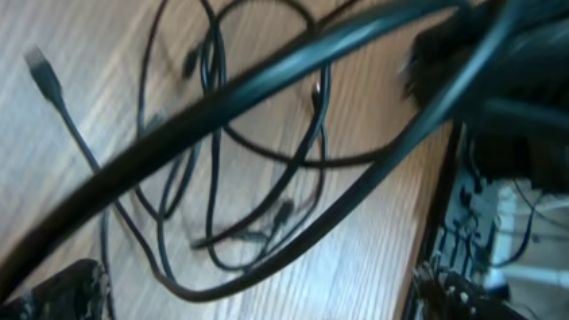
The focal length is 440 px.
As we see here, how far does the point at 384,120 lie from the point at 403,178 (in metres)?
0.07

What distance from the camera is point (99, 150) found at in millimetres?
346

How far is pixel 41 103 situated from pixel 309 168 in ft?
0.80

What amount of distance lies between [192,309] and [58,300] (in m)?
0.31

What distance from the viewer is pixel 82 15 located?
0.35 metres

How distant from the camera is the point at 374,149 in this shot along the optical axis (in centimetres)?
47.5

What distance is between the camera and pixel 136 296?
35.3 cm

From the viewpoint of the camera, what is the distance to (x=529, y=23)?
0.304 ft

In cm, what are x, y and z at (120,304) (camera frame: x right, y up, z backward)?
(-12.9, -11.3, -34.7)

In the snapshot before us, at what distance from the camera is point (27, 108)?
0.33m

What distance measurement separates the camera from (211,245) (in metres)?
0.39

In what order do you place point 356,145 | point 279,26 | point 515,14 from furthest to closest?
point 356,145
point 279,26
point 515,14

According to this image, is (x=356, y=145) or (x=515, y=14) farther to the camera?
(x=356, y=145)

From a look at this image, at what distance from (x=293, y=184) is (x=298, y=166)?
1.8 cm

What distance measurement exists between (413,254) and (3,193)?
0.39m

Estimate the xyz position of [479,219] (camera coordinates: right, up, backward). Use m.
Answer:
(0.217, -0.066, -0.501)

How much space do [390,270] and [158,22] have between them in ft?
1.11

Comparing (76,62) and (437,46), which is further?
(76,62)

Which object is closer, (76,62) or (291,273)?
(76,62)

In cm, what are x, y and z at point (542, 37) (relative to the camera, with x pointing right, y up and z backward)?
(5.3, 2.5, -9.0)

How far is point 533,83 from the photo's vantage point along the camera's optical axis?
98mm

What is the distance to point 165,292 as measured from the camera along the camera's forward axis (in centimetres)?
36.4

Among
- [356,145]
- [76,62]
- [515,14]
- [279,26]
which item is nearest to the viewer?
[515,14]
